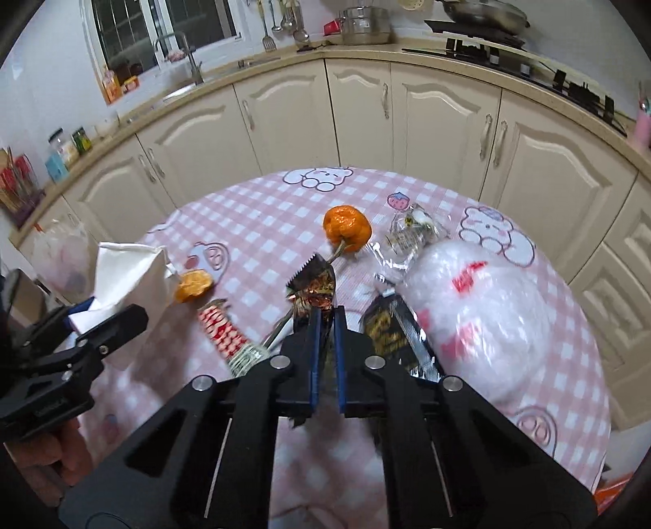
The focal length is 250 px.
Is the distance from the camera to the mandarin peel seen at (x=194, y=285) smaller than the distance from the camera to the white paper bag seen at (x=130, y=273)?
no
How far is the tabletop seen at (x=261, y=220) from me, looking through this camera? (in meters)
Somewhere near 0.248 meters.
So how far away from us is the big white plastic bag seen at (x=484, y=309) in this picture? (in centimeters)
Somewhere near 11.4 centimeters.
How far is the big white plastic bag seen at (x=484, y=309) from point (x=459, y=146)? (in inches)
It's about 27.8 inches.
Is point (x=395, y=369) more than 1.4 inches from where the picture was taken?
yes
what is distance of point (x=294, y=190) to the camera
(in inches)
Looks like 10.7 inches.
